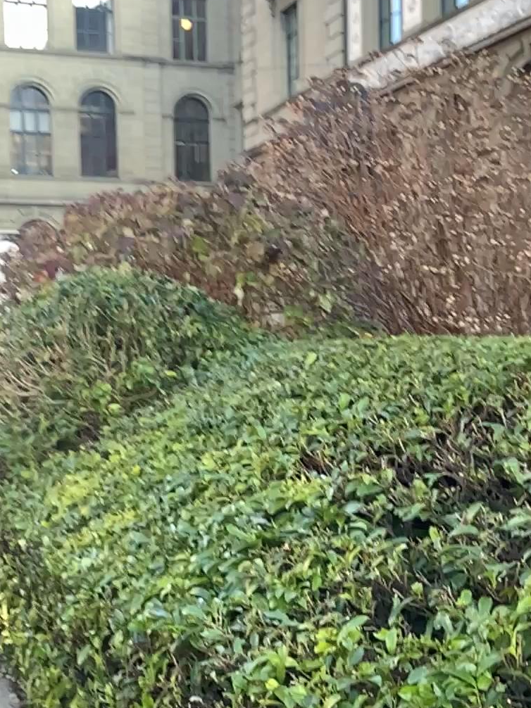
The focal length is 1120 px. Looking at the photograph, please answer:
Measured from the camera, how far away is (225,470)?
13.2 feet

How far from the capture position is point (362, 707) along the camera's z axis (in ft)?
7.21

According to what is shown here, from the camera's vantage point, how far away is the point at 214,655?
2.70 m

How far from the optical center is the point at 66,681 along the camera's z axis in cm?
382

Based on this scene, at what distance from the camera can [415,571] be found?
8.67 feet

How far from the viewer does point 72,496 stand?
4822mm

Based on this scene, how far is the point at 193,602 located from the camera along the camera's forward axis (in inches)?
119

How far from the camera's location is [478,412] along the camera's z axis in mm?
3491

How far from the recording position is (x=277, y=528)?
128 inches
